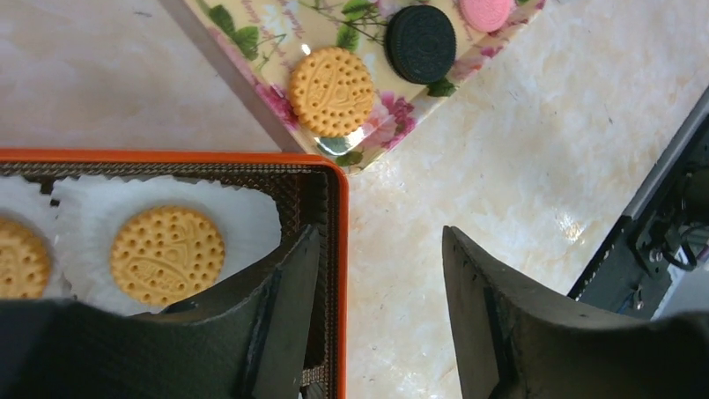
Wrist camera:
Q: Operator question: is the floral-print tray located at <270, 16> to the gripper's left in this view?
A: yes
Q: Give the lateral move that would center the gripper on the black cookie located at <421, 37>.
A: 2.5 cm right
Q: Advance the TCP 20 cm along its approach direction: would it remain short of the floral-print tray?
A: no
Q: Range to the black cookie located at <421, 37>?
A: 23.0 cm
